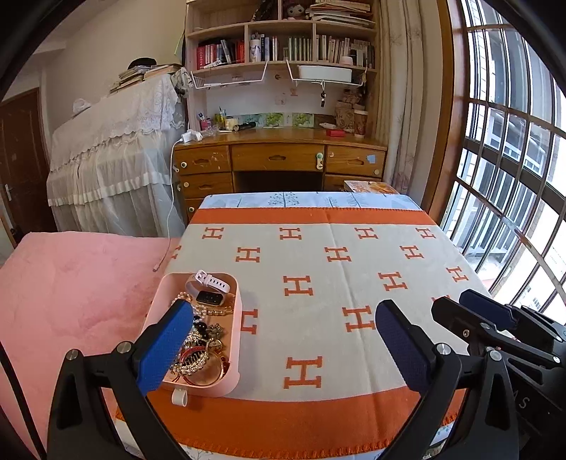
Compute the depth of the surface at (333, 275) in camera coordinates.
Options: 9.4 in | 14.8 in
14.8 in
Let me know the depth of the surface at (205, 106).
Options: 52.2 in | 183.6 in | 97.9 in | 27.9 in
52.2 in
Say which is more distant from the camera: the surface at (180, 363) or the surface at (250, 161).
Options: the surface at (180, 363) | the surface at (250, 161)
the surface at (250, 161)
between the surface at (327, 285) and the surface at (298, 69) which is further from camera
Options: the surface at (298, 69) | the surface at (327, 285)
the surface at (298, 69)
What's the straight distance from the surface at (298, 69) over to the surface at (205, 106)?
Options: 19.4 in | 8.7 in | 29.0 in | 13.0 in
29.0 in
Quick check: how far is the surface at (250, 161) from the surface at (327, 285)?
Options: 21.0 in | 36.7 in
36.7 in
